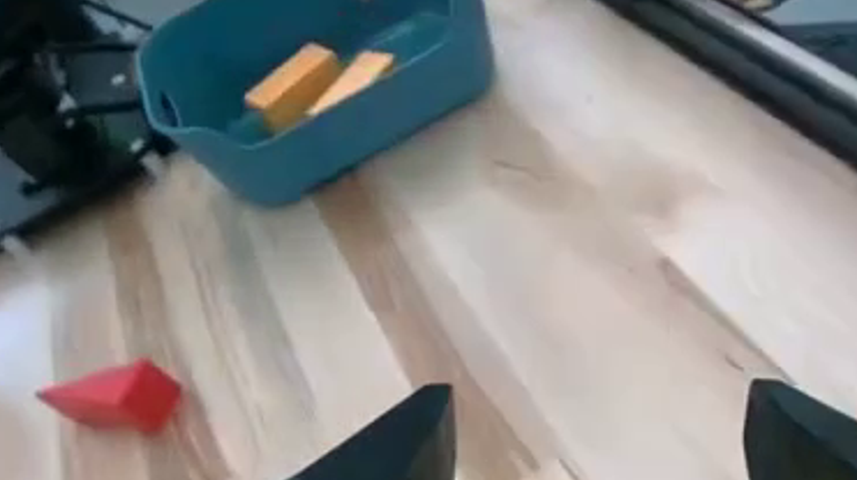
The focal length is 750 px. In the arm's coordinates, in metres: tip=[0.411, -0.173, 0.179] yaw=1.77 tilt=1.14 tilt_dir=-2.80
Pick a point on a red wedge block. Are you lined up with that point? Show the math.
Red wedge block: pixel (123, 398)
Going straight down, the gripper lands: below the image
Gap right in the image ≈ -0.258 m
Gap up in the image ≈ 0.148 m
Image right, in the arm's axes = (cos(yaw), sin(yaw)) = (cos(1.77), sin(1.77)) = (-0.198, 0.980)
Image up, in the arm's axes = (-sin(yaw), cos(yaw)) = (-0.980, -0.198)
Move = gap right · image right + gap up · image up = -0.258 · (-0.198, 0.980) + 0.148 · (-0.980, -0.198) = (-0.094, -0.282) m
Target = tip + move = (0.411, -0.173) + (-0.094, -0.282) = (0.317, -0.455) m
Distance to move = √((-0.094)² + (-0.282)²) = 0.297 m
Lined up (within 0.02 m)? 0.297 ≥ 0.02, so no
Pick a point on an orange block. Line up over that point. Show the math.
Orange block: pixel (308, 72)
Going straight down, the gripper lands: below the image
Gap right in the image ≈ -0.195 m
Gap up in the image ≈ 0.374 m
Image right, in the arm's axes = (cos(yaw), sin(yaw)) = (cos(1.77), sin(1.77)) = (-0.198, 0.980)
Image up, in the arm's axes = (-sin(yaw), cos(yaw)) = (-0.980, -0.198)
Move = gap right · image right + gap up · image up = -0.195 · (-0.198, 0.980) + 0.374 · (-0.980, -0.198) = (-0.328, -0.265) m
Target = tip + move = (0.411, -0.173) + (-0.328, -0.265) = (0.083, -0.438) m
Distance to move = √((-0.328)² + (-0.265)²) = 0.422 m
Already lined up (within 0.02 m)? 0.422 ≥ 0.02, so no
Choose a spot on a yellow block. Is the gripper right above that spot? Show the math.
Yellow block: pixel (370, 65)
Going straight down, the gripper lands: below the image
Gap right in the image ≈ -0.151 m
Gap up in the image ≈ 0.365 m
Image right, in the arm's axes = (cos(yaw), sin(yaw)) = (cos(1.77), sin(1.77)) = (-0.198, 0.980)
Image up, in the arm's axes = (-sin(yaw), cos(yaw)) = (-0.980, -0.198)
Move = gap right · image right + gap up · image up = -0.151 · (-0.198, 0.980) + 0.365 · (-0.980, -0.198) = (-0.328, -0.220) m
Target = tip + move = (0.411, -0.173) + (-0.328, -0.220) = (0.083, -0.393) m
Distance to move = √((-0.328)² + (-0.220)²) = 0.395 m
Lined up (within 0.02 m)? 0.395 ≥ 0.02, so no
